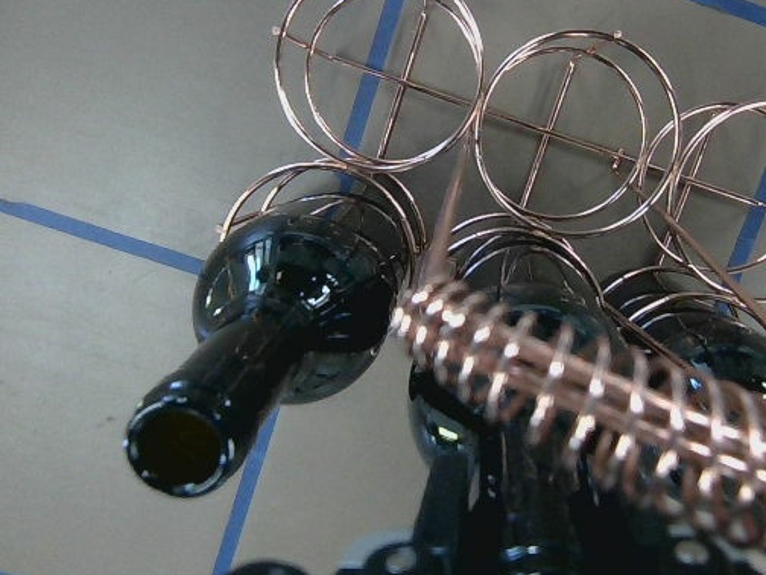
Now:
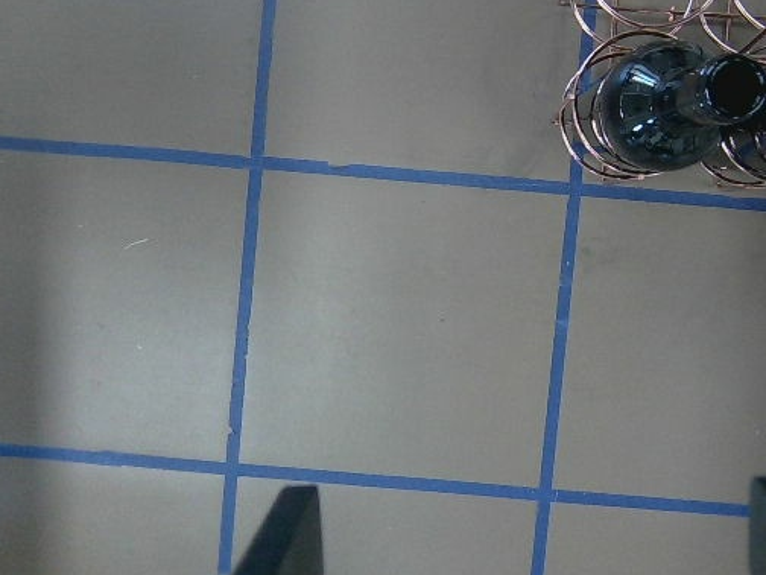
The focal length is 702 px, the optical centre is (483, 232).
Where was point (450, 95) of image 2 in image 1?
[167, 144]
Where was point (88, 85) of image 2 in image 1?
out of view
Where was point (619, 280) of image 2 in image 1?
[337, 421]
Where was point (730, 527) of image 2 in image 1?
out of view
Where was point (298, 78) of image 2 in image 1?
out of view
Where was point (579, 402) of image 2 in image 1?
[260, 548]
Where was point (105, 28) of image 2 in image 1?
out of view
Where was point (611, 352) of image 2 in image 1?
[310, 501]
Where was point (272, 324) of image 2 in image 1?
out of view
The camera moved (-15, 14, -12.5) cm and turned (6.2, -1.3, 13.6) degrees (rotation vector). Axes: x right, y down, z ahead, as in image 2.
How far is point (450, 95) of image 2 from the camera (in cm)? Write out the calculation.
Match in image 1: (167, 144)
Lens distortion: small
Without the rotation = (167, 144) rotated by (-6.2, 1.3, -13.6) degrees = (184, 294)
Shift in x = 184 - 450 = -266 px
Pixels from centre = 184 - 483 = -299 px
Depth = (focal length * move right - pixels from centre * move ahead) / shift = (702 * (-15) - (-299) * (-12.5)) / (-266) = (-10530 - 3737.5) / (-266) = -14267.5 / (-266) = 53.6 cm
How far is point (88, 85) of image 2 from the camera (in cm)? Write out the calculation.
Match in image 1: out of view, so can't triangulate
Estimated depth ~ 53.2 cm
